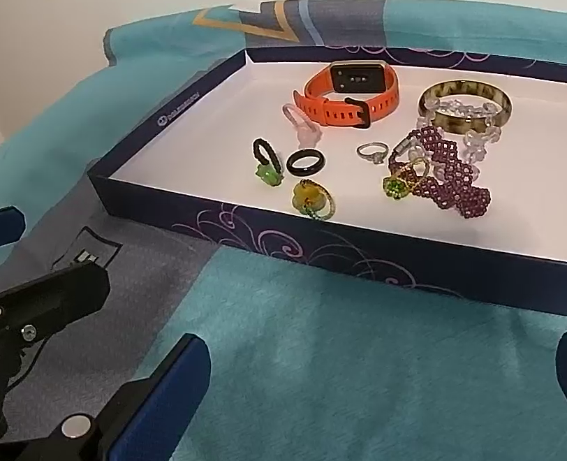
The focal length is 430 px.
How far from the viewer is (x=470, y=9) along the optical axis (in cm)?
30.8

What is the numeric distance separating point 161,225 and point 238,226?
6.3 centimetres

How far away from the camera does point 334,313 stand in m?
0.17

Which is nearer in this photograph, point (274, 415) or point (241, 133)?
point (274, 415)

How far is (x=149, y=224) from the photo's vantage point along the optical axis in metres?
0.24

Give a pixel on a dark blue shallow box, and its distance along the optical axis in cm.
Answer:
[449,273], 15.1 cm

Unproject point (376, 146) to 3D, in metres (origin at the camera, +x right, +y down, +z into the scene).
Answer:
(0.054, -0.050, 0.246)

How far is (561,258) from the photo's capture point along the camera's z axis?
6.19 inches

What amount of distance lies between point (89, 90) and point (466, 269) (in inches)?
19.78

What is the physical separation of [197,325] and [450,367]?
4.22 inches

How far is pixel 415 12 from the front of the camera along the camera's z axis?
33.2cm

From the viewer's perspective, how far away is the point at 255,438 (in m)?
0.14

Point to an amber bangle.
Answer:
(466, 105)

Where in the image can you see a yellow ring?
[313,198]

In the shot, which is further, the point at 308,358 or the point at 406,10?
the point at 406,10

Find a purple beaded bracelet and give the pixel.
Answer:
(452, 175)

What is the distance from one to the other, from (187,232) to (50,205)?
149 mm

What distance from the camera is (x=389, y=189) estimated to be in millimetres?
212

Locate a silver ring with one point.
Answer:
(373,152)

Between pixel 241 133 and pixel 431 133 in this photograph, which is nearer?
pixel 431 133

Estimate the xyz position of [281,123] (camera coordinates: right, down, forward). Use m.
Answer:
(-0.003, -0.073, 0.291)

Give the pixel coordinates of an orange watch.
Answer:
(351, 95)

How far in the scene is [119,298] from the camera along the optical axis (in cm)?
20.9
